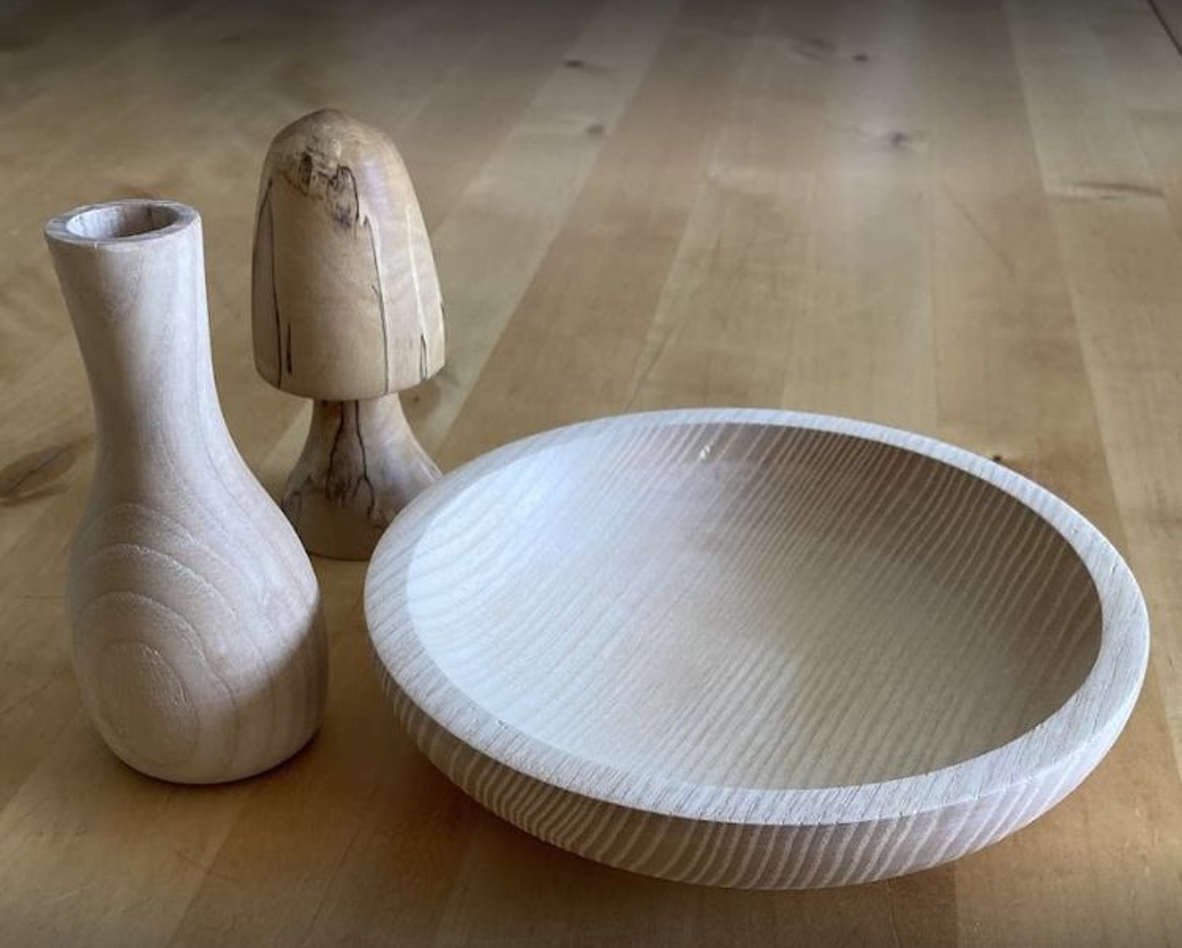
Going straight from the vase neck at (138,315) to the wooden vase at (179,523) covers 5.9cm.
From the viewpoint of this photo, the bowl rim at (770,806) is 52.8cm away.
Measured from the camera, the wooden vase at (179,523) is 59.3cm away.
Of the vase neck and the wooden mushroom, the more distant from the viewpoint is the wooden mushroom.
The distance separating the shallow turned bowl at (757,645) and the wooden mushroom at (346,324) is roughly 15.1cm.
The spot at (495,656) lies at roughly 63.8cm from the camera.
